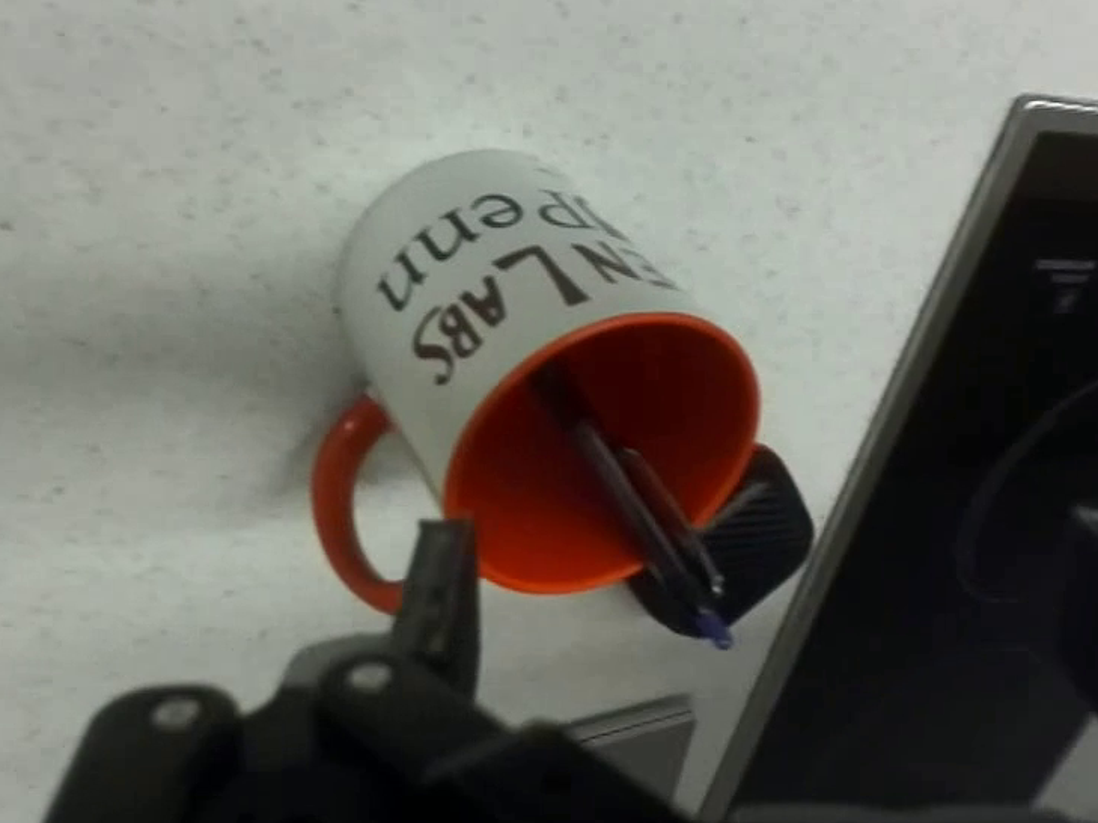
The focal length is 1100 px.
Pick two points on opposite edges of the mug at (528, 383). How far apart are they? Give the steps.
Actual span ≈ 12.1 cm
Edge pixels: (503, 151), (551, 593)
Span in the image = √((551 − 503)² + (593 − 151)²) = 445 px
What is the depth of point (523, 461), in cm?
29.7
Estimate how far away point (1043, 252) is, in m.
0.42
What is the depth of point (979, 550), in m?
0.53
